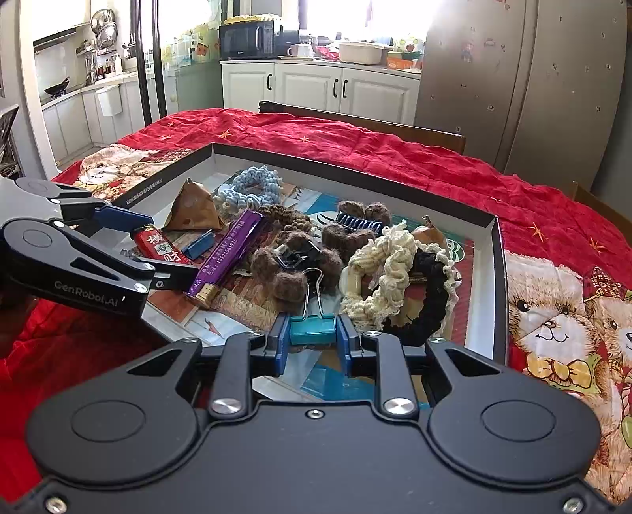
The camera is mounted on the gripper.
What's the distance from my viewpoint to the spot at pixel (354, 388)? 14.9 cm
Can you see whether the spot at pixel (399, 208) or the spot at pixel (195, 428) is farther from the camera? The spot at pixel (399, 208)
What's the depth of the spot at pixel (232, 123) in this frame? 46.8 cm
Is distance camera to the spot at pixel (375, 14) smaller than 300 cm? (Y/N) Y
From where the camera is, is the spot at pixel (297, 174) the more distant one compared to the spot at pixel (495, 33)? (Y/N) N
